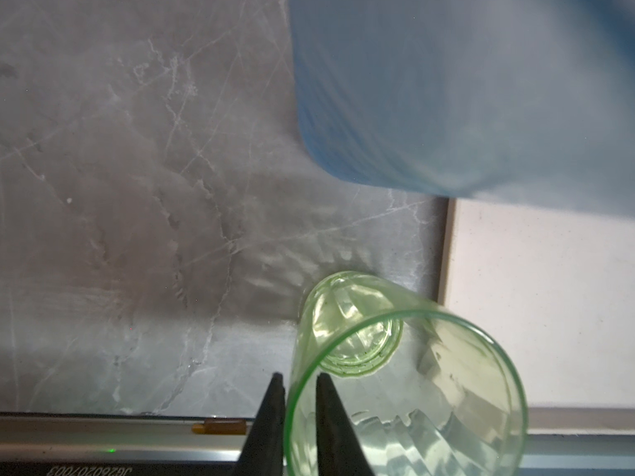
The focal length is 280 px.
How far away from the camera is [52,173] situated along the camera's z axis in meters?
0.13

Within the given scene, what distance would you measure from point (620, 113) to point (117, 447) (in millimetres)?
328

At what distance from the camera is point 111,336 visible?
0.488 ft

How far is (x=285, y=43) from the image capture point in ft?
0.45

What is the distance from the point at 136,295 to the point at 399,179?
15.5cm

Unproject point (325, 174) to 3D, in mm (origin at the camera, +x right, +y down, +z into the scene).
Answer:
(4, -32, 149)

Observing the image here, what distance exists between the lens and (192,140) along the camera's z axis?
0.14m

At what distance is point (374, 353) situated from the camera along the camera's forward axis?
158 millimetres

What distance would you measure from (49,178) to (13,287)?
5.9cm

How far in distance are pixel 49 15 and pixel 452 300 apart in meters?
0.25

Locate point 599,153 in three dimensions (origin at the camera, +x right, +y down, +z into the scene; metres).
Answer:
(0.152, -0.043, 0.159)

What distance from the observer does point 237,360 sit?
0.521 ft

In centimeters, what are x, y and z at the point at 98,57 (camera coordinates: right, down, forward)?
(-10.8, -8.3, 12.9)

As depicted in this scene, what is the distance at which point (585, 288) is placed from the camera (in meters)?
0.17

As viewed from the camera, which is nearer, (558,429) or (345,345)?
(345,345)

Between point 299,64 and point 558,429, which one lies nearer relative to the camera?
point 299,64

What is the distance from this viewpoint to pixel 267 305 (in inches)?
6.14

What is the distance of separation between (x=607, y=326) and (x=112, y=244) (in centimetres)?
28.3

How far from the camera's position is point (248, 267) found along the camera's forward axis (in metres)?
0.15

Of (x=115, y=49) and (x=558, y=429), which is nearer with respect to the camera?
(x=115, y=49)

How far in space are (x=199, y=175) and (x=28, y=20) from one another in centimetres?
10.4
